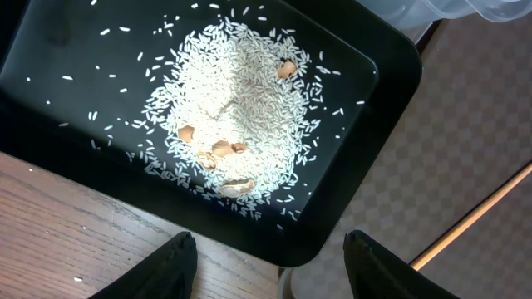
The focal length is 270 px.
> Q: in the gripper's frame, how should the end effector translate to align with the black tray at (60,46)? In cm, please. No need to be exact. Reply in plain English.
I'd say 15 cm to the left and 5 cm up.
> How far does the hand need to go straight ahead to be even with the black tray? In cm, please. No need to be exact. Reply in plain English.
Looks like 13 cm.
